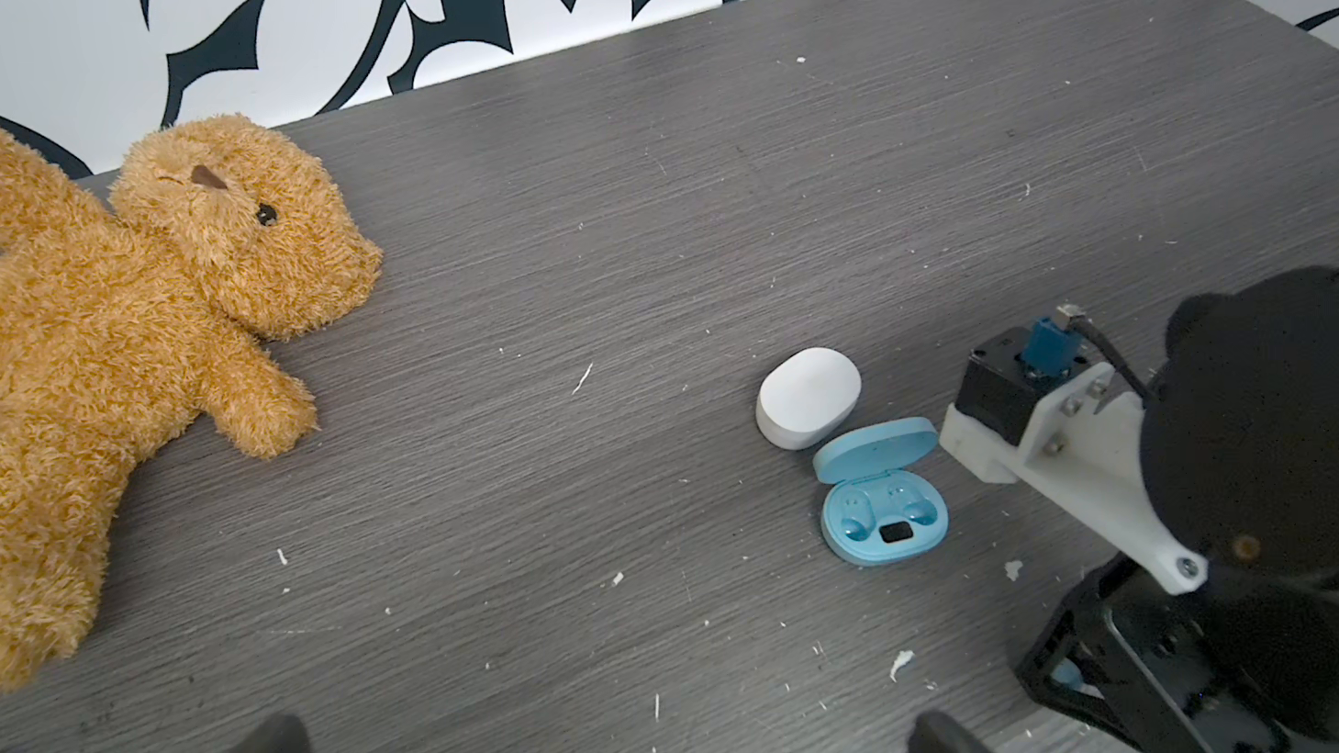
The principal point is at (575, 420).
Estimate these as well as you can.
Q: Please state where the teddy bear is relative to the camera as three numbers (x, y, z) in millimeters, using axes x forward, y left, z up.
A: (313, 256, 30)
